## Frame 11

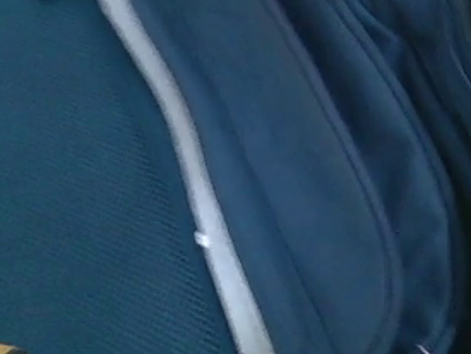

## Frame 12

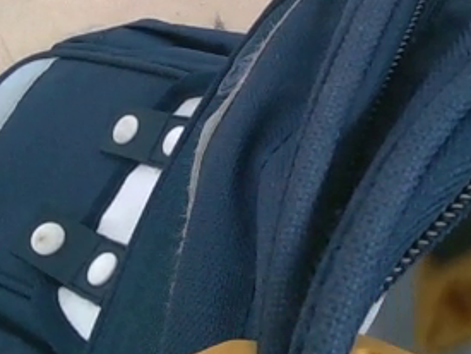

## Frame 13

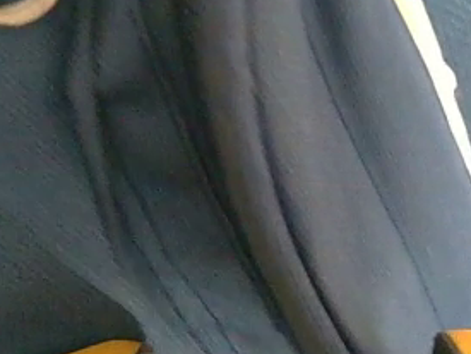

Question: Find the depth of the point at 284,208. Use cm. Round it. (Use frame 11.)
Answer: 21 centimetres

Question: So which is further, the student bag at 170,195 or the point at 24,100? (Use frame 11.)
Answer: The point at 24,100

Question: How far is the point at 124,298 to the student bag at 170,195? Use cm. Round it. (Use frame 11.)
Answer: 3 centimetres

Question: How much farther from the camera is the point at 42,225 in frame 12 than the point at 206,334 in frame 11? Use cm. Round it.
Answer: 13 centimetres

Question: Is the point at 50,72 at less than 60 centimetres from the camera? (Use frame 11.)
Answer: Yes

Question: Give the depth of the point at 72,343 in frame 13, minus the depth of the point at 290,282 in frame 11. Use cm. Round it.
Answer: -11 centimetres

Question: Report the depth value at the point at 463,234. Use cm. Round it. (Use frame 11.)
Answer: 21 centimetres

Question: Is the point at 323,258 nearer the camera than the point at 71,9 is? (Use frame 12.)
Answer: Yes

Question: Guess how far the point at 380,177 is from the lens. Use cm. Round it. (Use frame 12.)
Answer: 7 centimetres

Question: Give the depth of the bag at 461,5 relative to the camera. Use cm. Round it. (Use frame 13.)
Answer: 13 centimetres

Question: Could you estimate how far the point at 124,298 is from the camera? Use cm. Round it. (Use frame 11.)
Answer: 21 centimetres

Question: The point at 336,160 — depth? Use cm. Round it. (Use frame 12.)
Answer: 8 centimetres

